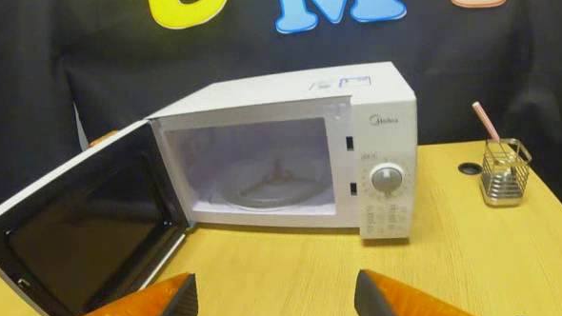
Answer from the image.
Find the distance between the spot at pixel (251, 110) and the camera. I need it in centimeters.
~40.3 cm

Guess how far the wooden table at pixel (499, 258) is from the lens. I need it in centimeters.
~33.8 cm

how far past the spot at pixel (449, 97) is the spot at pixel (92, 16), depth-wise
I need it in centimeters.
~15.4 cm

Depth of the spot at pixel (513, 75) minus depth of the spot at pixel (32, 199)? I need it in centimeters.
~36.7 cm

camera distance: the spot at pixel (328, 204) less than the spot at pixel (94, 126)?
yes

